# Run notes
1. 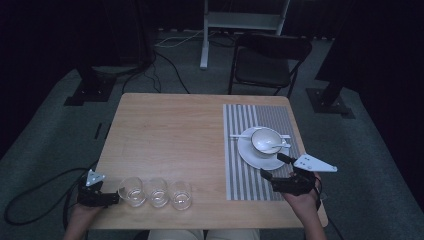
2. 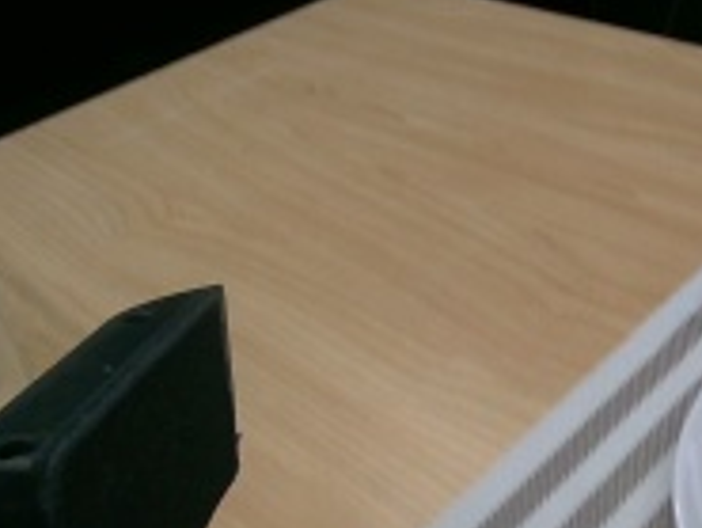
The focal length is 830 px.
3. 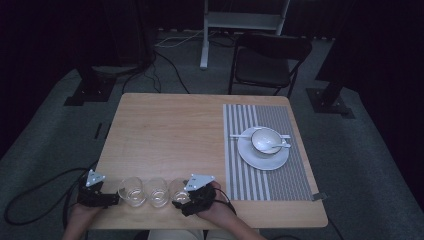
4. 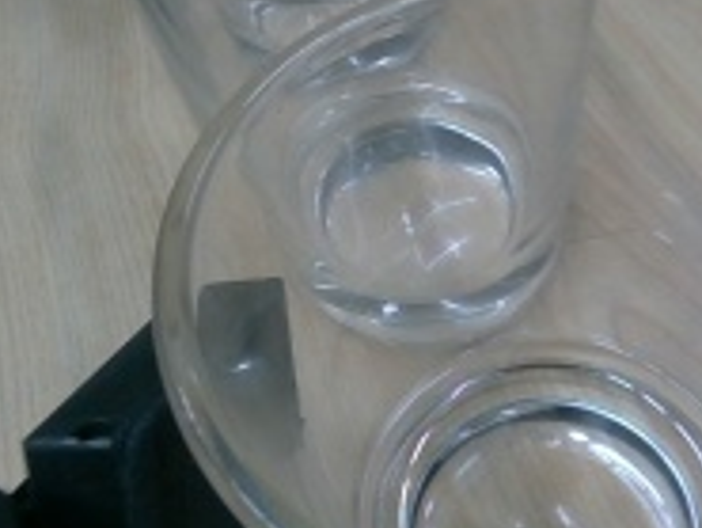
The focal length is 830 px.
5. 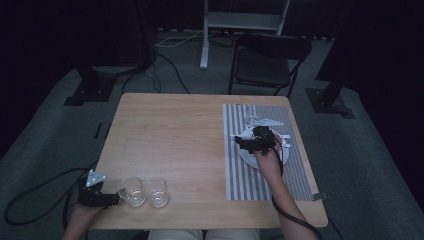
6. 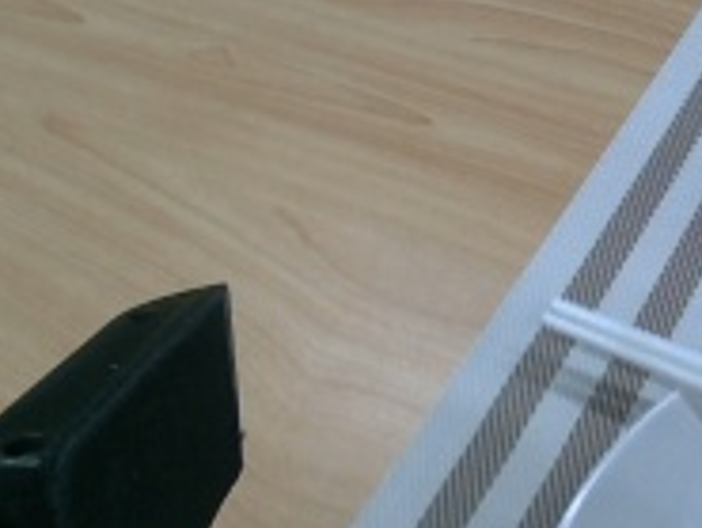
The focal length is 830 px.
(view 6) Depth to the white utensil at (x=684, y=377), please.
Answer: About 189 mm.
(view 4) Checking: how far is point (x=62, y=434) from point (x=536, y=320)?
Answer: About 89 mm.
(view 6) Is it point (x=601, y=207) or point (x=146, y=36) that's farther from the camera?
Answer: Point (x=146, y=36).
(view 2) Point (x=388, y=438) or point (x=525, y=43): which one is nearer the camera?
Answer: Point (x=388, y=438).
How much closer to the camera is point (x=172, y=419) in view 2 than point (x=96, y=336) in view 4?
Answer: 92 mm.
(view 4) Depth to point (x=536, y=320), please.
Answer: About 141 mm.
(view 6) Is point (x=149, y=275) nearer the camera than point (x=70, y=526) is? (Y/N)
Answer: N.
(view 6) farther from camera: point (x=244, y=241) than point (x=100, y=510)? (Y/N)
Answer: Y.
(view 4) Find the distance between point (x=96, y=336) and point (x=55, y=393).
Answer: About 14 mm.
